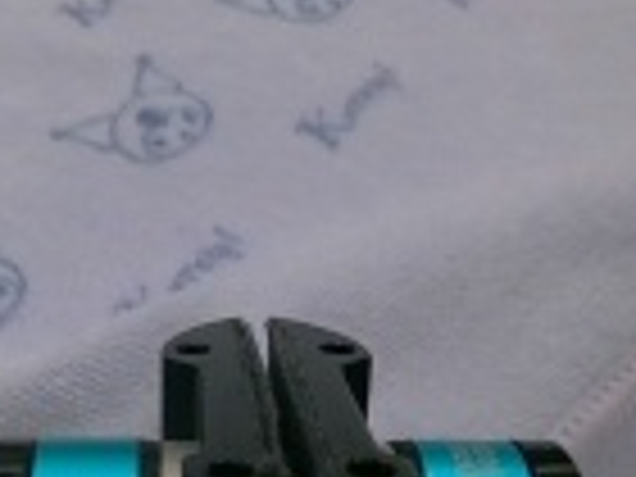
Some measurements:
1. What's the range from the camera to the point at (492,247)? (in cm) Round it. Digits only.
18
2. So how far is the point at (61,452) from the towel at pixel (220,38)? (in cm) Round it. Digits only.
15
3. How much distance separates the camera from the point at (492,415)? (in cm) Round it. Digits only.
15
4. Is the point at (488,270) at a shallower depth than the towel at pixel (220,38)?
Yes
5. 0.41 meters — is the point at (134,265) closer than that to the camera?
Yes
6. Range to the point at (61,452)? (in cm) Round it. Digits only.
8
